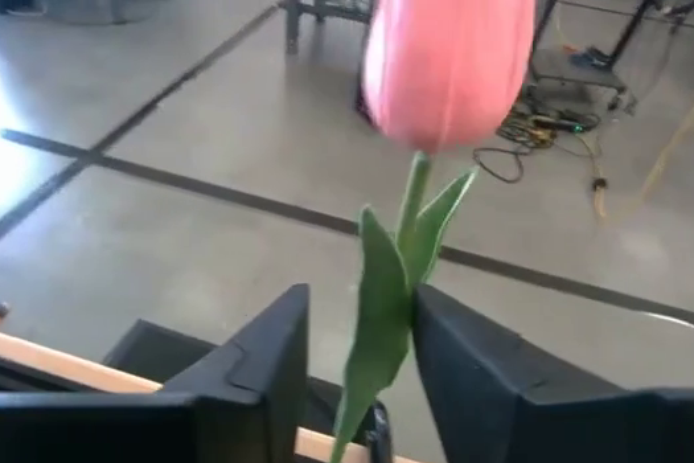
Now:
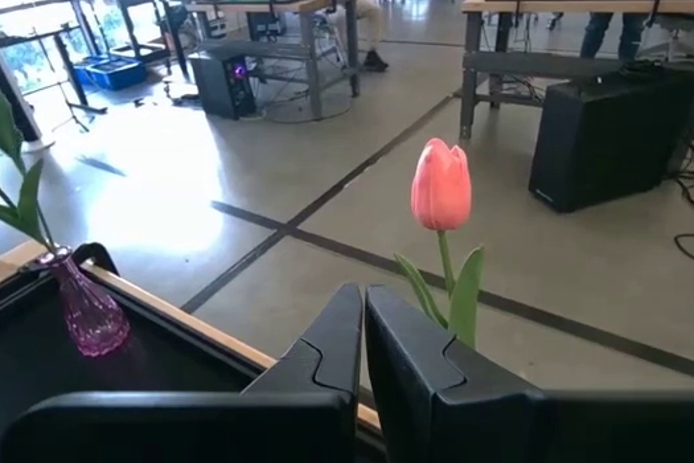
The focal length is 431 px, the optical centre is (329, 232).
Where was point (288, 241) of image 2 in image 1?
[94, 171]
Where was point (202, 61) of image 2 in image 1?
out of view
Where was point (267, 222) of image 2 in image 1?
[63, 149]
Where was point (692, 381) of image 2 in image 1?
[485, 274]
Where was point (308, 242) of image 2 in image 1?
[120, 171]
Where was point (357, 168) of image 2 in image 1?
[173, 83]
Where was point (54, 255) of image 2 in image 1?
out of view
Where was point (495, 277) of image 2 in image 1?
[324, 195]
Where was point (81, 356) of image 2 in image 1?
out of view
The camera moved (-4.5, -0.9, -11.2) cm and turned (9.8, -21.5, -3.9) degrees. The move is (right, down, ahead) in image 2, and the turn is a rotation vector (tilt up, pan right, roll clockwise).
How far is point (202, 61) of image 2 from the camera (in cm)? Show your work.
Match in image 1: out of view, so can't triangulate
Depth by eye: about 341.3 cm
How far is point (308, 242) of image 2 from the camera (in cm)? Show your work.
Match in image 1: (120, 171)
Lens distortion: small
Corrected for the turn = (120, 171) rotated by (-9.8, 21.5, 3.9) degrees = (299, 241)
Parallax in x = 299 - 308 = -9 px, too small to triangulate
Depth by eye: about 209.0 cm
